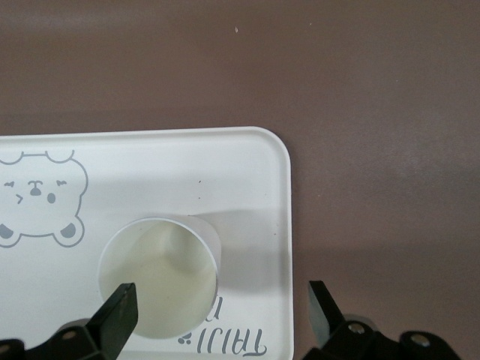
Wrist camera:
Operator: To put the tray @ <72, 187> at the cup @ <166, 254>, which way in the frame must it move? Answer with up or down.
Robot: down
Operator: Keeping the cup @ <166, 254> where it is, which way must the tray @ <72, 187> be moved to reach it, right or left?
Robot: right
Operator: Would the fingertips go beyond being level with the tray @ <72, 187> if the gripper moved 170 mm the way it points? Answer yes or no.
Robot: yes
